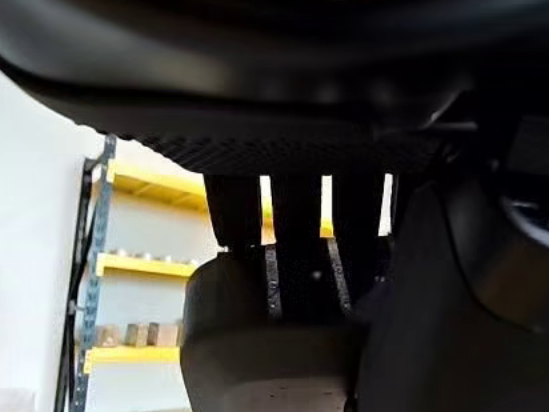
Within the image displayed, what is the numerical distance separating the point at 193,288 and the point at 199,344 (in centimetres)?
1.7

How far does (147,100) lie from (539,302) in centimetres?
6.7

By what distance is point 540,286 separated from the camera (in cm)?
5.5

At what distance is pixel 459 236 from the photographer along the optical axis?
60mm

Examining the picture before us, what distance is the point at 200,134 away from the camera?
2.83 inches

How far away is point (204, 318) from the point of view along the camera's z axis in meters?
0.099

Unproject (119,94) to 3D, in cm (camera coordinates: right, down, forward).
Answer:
(-2.3, -1.6, 6.7)

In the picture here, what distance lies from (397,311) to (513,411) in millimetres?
26

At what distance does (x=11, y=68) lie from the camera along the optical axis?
0.067m

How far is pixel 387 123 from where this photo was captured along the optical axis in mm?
62

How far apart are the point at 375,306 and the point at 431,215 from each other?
0.105ft

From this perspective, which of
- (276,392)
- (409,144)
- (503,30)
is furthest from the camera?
(276,392)

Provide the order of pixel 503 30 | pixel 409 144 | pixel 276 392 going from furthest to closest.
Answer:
pixel 276 392 > pixel 409 144 > pixel 503 30

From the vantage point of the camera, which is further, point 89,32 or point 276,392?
point 276,392

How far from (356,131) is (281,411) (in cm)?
7.0

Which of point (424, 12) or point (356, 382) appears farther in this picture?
point (356, 382)

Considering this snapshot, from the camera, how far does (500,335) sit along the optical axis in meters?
0.059

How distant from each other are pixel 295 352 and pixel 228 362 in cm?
1.6

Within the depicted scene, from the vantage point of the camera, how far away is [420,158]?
7.4 centimetres

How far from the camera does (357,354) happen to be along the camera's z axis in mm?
88

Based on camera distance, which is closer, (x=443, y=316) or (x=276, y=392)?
(x=443, y=316)

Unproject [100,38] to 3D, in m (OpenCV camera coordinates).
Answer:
(-0.022, -0.022, 0.060)

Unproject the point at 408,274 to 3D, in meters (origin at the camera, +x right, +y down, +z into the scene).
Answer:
(0.024, 0.012, 0.070)
